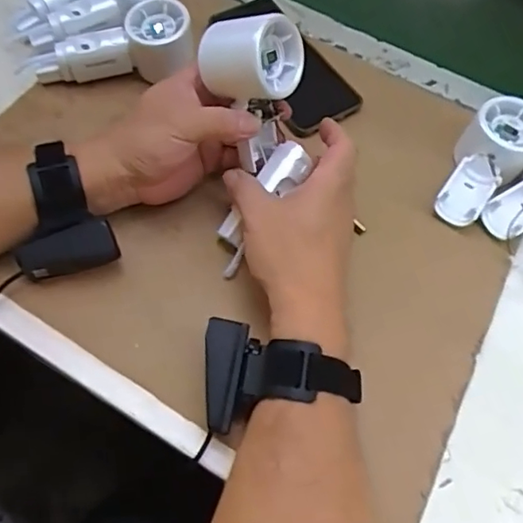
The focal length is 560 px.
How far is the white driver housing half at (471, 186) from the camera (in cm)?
47.5
